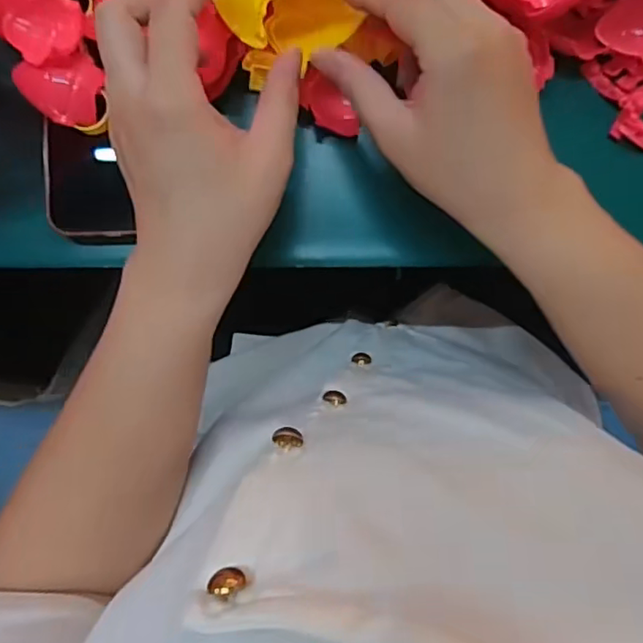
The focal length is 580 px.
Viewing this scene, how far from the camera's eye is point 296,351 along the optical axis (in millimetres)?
435

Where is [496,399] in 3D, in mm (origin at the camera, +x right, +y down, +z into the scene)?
(95, 40, 314)

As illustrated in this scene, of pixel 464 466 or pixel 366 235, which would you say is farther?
pixel 366 235

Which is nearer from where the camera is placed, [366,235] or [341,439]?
[341,439]

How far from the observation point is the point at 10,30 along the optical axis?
0.304 meters

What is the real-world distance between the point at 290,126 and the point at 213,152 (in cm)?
4.2

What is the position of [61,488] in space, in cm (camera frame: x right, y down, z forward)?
(-12.9, 8.1, 30.9)

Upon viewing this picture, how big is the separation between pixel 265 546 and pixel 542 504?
0.101 m

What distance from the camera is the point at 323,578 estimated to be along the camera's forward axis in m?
0.198

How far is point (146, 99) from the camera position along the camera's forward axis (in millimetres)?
241

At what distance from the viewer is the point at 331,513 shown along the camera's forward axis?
0.220 metres

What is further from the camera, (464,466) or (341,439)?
(341,439)

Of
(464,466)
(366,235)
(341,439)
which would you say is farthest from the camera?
(366,235)

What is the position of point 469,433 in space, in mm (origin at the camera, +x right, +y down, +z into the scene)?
(69, 49, 269)

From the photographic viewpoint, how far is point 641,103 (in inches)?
12.65

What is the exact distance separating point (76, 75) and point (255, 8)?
0.104 metres

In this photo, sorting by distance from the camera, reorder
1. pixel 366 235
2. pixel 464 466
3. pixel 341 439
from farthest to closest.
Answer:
1. pixel 366 235
2. pixel 341 439
3. pixel 464 466

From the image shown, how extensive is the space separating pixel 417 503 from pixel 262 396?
0.167m

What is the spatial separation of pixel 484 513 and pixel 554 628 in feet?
0.149

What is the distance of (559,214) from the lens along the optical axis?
260 mm

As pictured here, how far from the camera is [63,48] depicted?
293 millimetres

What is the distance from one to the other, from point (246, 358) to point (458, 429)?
22.2 centimetres

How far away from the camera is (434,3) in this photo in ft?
0.773
